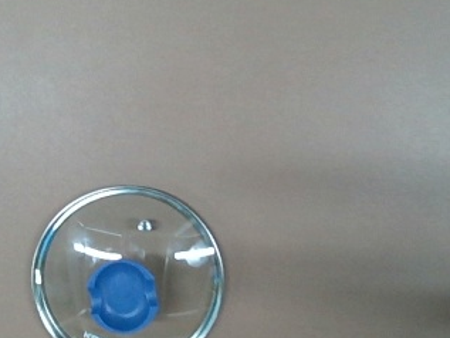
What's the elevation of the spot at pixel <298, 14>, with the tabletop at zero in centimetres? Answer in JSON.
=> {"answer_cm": 0}
